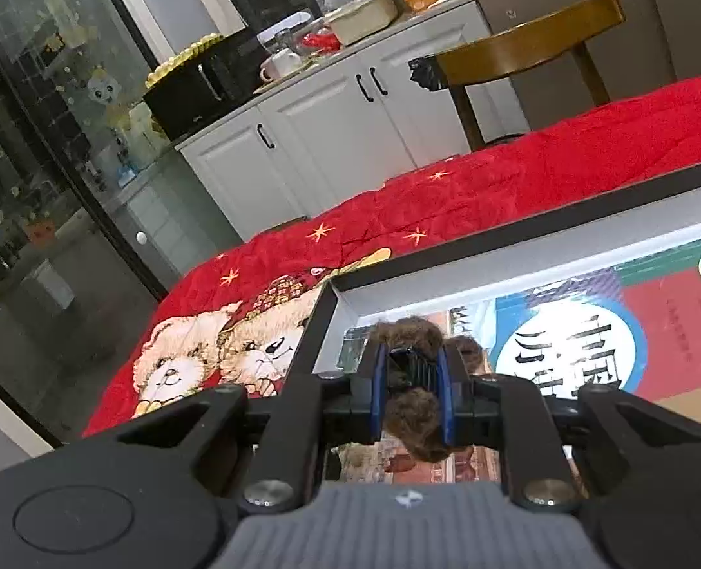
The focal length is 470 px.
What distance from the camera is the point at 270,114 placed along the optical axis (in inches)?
69.87

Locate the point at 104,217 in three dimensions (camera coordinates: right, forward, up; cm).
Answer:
(-97.6, 170.3, 23.7)

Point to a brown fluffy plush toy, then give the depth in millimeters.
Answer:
(417, 412), 122 millimeters

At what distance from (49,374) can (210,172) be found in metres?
1.103

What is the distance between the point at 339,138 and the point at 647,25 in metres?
1.170

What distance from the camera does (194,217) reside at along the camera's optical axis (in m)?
2.213

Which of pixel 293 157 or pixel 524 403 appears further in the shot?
pixel 293 157

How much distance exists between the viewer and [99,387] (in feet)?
5.144

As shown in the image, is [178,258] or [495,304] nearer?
[495,304]

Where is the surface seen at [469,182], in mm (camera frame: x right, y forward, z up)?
(107, 418, 92)

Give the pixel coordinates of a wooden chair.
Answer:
[533,42]

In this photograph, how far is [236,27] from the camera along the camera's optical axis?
1.980m

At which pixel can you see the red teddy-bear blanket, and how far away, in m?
(481,177), 0.412 m

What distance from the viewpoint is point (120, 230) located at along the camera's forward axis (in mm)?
1815

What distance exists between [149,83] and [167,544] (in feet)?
7.099

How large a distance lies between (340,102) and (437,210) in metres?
1.404

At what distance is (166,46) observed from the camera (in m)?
2.038

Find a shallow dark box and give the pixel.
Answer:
(552, 206)

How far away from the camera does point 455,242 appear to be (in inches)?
11.69

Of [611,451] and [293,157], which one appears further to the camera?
[293,157]

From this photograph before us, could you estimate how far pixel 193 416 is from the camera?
89 mm
